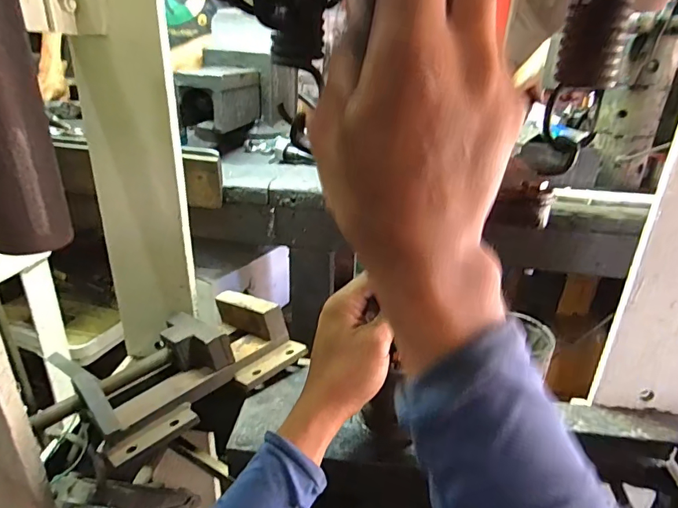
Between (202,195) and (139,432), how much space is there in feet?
1.187

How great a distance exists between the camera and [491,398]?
17.0 cm

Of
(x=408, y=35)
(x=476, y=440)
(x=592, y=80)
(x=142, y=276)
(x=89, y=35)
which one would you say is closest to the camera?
(x=408, y=35)

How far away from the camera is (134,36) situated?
465 mm

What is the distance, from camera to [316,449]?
342mm

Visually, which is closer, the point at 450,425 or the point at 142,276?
the point at 450,425

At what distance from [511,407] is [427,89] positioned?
0.122 m

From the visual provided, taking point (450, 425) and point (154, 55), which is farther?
point (154, 55)

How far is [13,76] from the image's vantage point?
144 millimetres

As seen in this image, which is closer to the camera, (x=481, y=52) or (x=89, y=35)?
(x=481, y=52)

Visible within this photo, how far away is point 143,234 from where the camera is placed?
0.557m

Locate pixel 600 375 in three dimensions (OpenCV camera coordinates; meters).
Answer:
(0.338, 0.157, 0.574)

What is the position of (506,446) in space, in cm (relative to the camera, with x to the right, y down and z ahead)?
(6.4, 7.3, 16.9)

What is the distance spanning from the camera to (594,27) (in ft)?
0.951

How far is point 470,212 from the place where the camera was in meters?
0.178

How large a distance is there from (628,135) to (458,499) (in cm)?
70.4

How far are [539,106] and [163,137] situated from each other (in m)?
0.811

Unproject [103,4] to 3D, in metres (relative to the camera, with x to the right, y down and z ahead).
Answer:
(-0.238, -0.252, 0.454)

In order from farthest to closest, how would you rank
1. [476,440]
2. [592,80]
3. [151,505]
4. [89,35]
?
[151,505] → [89,35] → [592,80] → [476,440]

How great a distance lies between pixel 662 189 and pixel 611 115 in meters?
0.270

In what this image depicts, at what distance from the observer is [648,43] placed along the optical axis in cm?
62.5

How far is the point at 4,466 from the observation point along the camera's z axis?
1.069ft

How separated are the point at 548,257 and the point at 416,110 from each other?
59.2 cm
